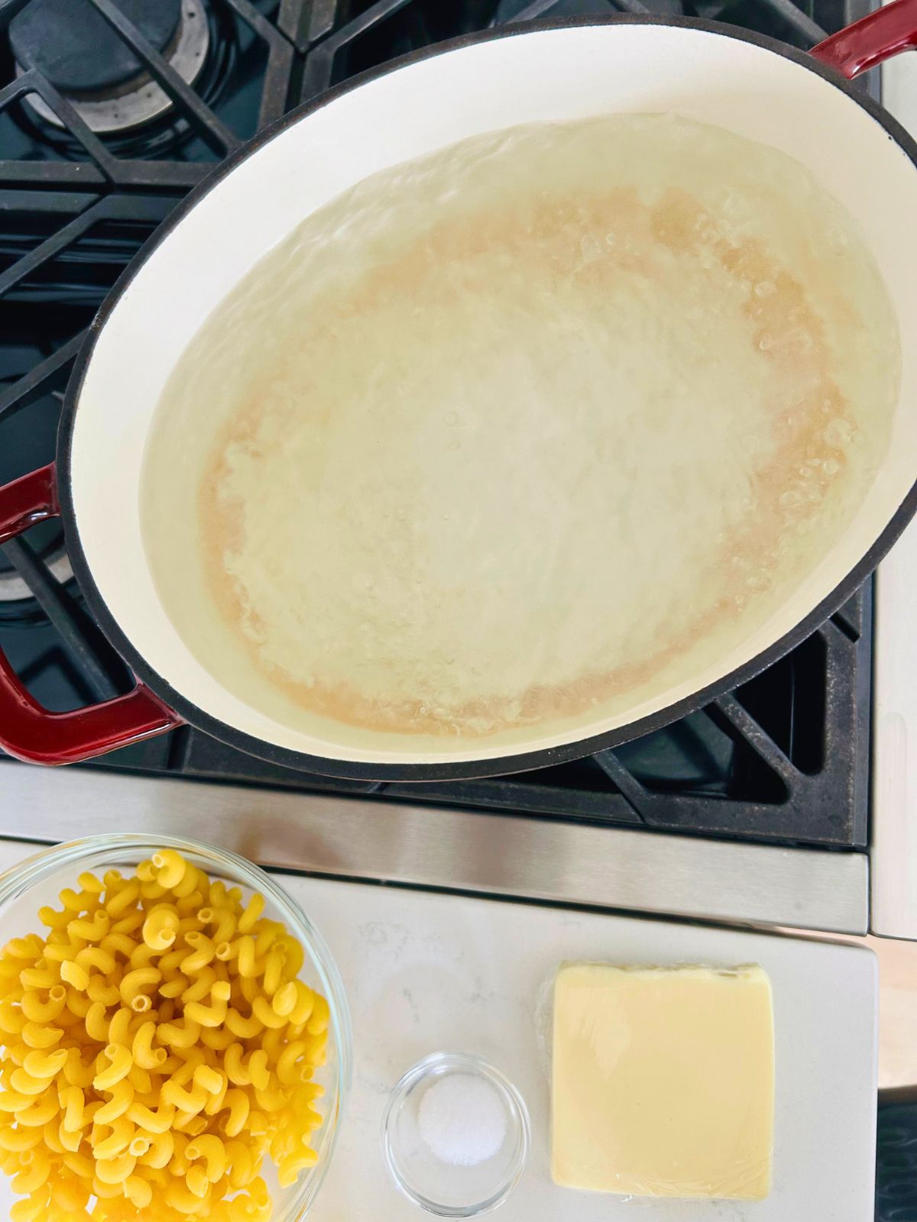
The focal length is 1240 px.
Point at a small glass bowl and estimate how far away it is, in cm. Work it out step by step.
Position in the image: (438, 1173)
Edge pixels: (432, 1055), (470, 1217)
Span in pixels = sqrt((470 - 432)^2 + (1217 - 1055)^2) = 166 px
Actual span: about 6.8 cm
Distance from the camera = focal length * actual span / span in pixels = 1240 * 6.8 / 166 = 50.8 cm
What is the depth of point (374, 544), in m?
0.583
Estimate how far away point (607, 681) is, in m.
0.547
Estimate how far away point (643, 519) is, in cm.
57.9
